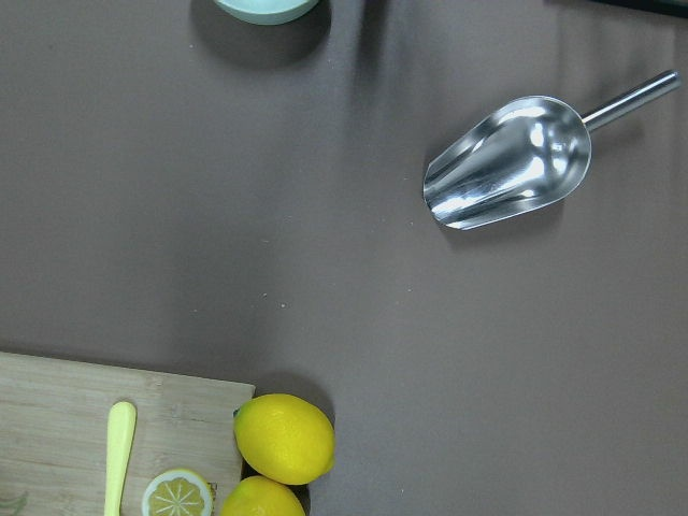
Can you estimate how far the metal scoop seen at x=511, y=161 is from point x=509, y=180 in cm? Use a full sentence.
A string stretched from point x=509, y=180 to the metal scoop seen at x=511, y=161 would measure 1.7 centimetres.
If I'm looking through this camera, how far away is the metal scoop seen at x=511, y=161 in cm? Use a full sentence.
The distance between the lens and the metal scoop seen at x=511, y=161 is 45.1 centimetres.
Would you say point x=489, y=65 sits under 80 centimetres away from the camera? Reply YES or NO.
YES.
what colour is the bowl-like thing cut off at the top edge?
It's a pale mint green.
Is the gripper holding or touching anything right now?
No, there's no gripper visible holding or touching anything.
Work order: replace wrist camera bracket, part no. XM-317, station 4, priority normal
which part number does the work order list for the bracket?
The bracket's part number is XM-317.
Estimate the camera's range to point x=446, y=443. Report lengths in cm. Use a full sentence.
In camera coordinates, point x=446, y=443 has a depth of 45.3 centimetres.
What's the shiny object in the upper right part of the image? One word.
Scoop
